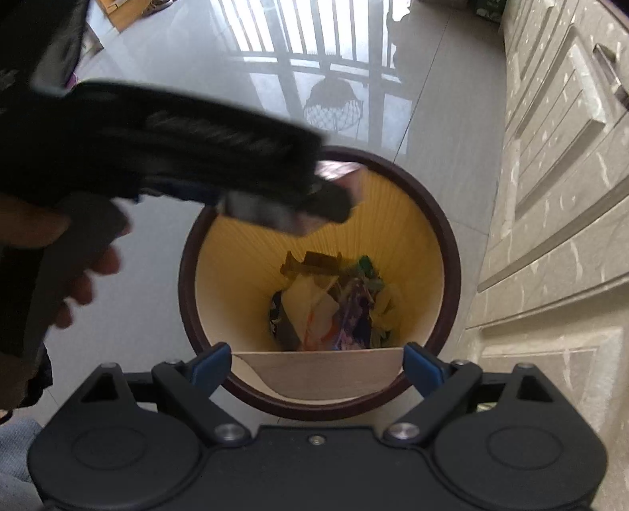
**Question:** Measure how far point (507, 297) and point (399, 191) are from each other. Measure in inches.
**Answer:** 6.5 in

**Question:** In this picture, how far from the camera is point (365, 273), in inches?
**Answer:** 16.9 in

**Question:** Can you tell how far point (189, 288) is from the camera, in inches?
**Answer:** 9.8 in

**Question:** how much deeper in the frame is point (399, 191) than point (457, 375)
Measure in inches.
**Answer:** 7.2 in

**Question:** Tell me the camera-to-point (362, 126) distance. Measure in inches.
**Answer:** 23.6 in

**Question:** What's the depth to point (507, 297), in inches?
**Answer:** 10.6 in

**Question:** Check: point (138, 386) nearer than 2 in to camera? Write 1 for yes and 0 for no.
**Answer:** 0

